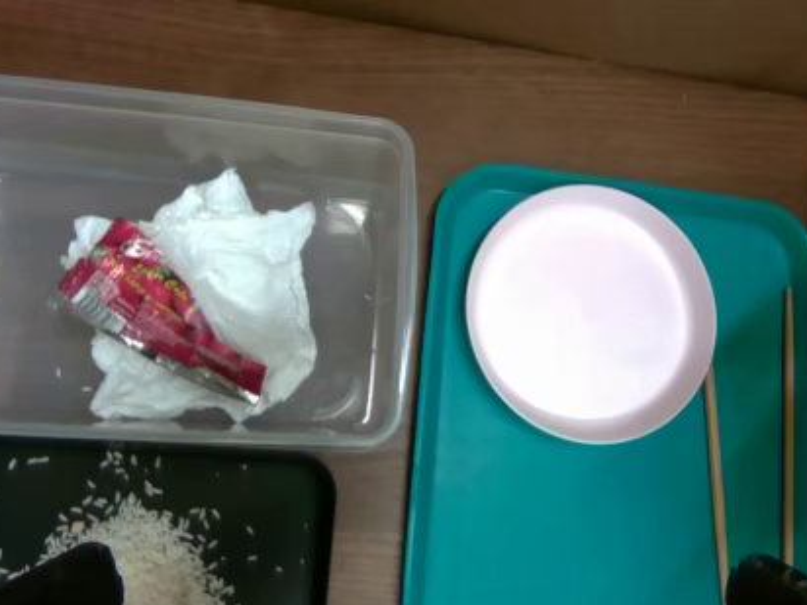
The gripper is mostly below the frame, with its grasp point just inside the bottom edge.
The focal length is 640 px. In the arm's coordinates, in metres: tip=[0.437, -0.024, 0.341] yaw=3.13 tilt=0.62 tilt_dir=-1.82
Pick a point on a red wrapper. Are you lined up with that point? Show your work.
Red wrapper: at (126, 294)
Going straight down, the gripper lands at: (336, 475)
Error right in the image ≈ -0.130 m
Error up in the image ≈ 0.107 m
Image right, in the arm's axes = (cos(yaw), sin(yaw)) = (cos(3.13), sin(3.13)) = (-1.000, 0.012)
Image up, in the arm's axes = (-sin(yaw), cos(yaw)) = (-0.012, -1.000)
Move = error right · image right + error up · image up = -0.130 · (-1.000, 0.012) + 0.107 · (-0.012, -1.000) = (0.129, -0.109) m
Target = tip + move = (0.437, -0.024) + (0.129, -0.109) = (0.566, -0.133) m
Length of the move = √(0.129² + (-0.109)²) = 0.169 m
Lined up (within 0.02 m)? 0.169 ≥ 0.02, so no
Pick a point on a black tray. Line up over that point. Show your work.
Black tray: at (271, 490)
Going straight down, the gripper lands at: (336, 475)
Error right in the image ≈ -0.043 m
Error up in the image ≈ -0.009 m
Image right, in the arm's axes = (cos(yaw), sin(yaw)) = (cos(3.13), sin(3.13)) = (-1.000, 0.012)
Image up, in the arm's axes = (-sin(yaw), cos(yaw)) = (-0.012, -1.000)
Move = error right · image right + error up · image up = -0.043 · (-1.000, 0.012) + (-0.009) · (-0.012, -1.000) = (0.043, 0.008) m
Target = tip + move = (0.437, -0.024) + (0.043, 0.008) = (0.480, -0.016) m
Length of the move = √(0.043² + 0.008²) = 0.044 m
Lined up to begin with (within 0.02 m)? 0.044 ≥ 0.02, so no
